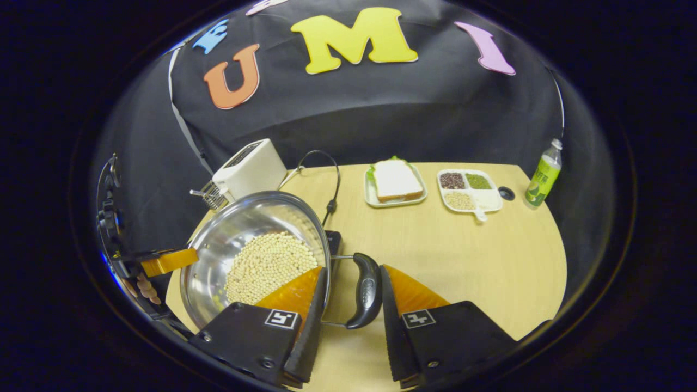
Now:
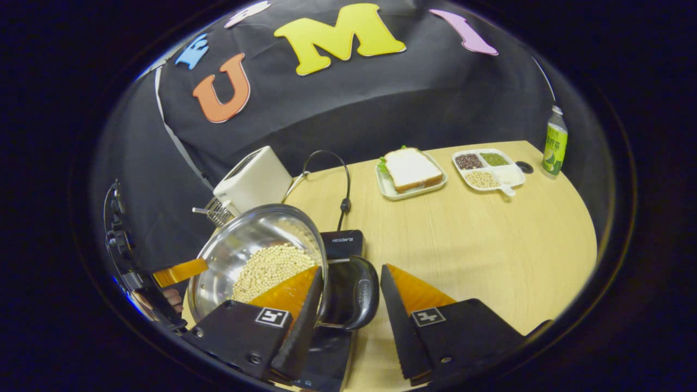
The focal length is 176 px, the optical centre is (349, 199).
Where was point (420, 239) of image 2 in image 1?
[389, 246]
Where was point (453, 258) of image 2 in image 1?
[415, 267]
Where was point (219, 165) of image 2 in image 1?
[219, 148]
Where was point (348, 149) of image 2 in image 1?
[342, 153]
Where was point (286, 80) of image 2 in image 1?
[294, 77]
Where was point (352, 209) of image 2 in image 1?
[336, 210]
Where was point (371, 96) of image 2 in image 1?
[374, 104]
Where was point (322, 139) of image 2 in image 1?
[320, 137]
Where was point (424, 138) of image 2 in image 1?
[416, 151]
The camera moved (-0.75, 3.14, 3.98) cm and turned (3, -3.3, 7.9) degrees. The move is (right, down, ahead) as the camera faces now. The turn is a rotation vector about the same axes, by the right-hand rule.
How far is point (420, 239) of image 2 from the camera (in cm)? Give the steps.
Match in image 1: (389, 246)
Lens distortion: too large to triangulate
Estimated depth: about 26.8 cm
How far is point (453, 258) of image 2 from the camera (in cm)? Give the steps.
Match in image 1: (415, 267)
Lens distortion: too large to triangulate
Estimated depth: about 21.9 cm
